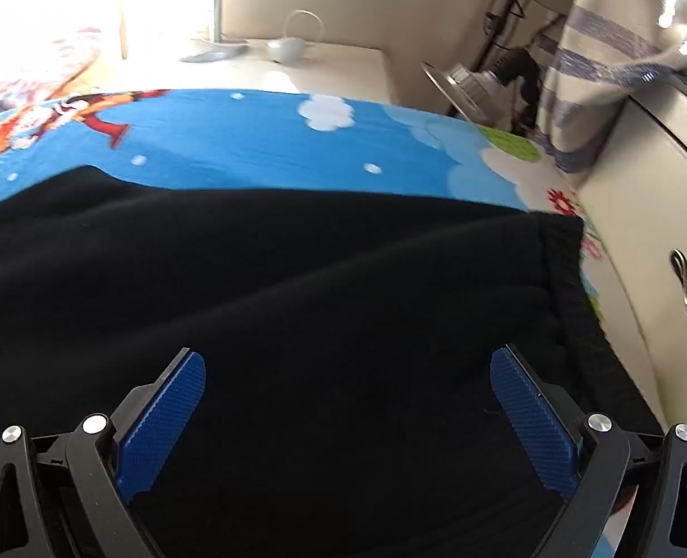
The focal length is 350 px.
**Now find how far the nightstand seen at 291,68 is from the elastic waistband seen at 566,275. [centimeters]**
52.1 centimeters.

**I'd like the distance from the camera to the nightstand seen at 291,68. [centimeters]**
49.3 centimeters.

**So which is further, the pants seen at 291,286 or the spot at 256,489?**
The pants seen at 291,286.

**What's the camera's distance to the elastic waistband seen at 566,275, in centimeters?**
17.1 centimeters.

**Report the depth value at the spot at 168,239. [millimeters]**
167 millimeters.

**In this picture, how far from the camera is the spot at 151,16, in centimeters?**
52.8 centimeters.

